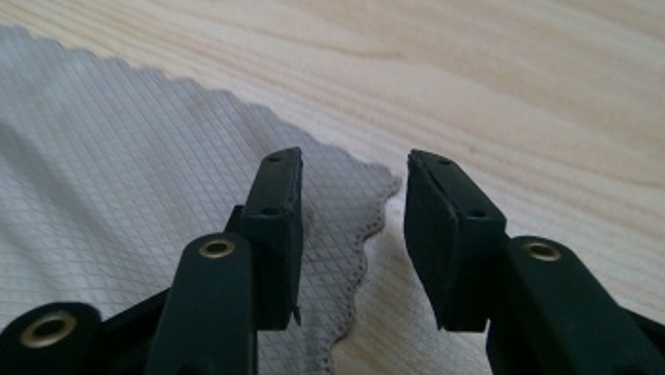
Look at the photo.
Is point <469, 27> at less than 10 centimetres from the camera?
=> no
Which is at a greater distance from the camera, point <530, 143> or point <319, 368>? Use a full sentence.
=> Of point <530, 143> and point <319, 368>, the camera is farther from point <530, 143>.
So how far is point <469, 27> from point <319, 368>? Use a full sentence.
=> Point <469, 27> and point <319, 368> are 12.7 centimetres apart.
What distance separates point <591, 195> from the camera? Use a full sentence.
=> From where the picture was taken, point <591, 195> is about 12.7 centimetres away.
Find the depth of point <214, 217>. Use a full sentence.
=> In camera coordinates, point <214, 217> has a depth of 10.2 centimetres.
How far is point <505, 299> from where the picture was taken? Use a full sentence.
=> The scene depth at point <505, 299> is 7.0 centimetres.
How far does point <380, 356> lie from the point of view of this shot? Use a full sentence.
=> The image puts point <380, 356> at a depth of 10.5 centimetres.
